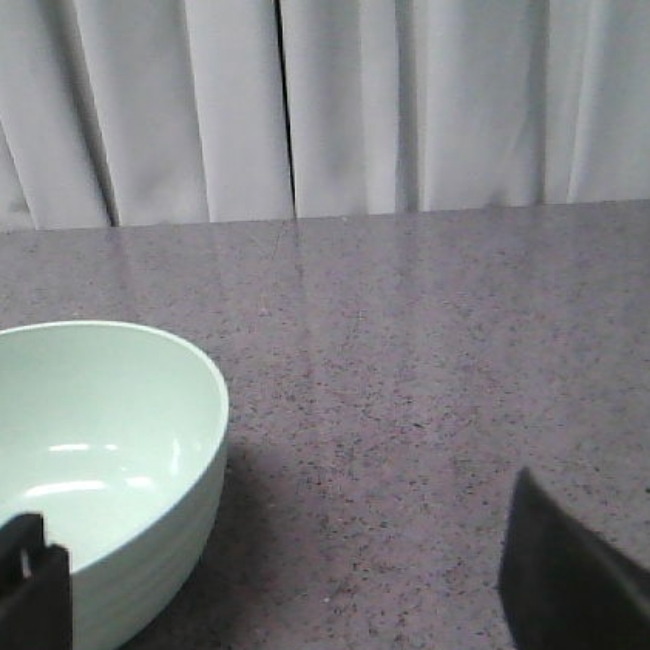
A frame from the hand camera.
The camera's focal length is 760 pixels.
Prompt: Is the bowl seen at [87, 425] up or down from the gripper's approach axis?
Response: Down

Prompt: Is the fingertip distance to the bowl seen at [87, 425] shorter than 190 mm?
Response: No

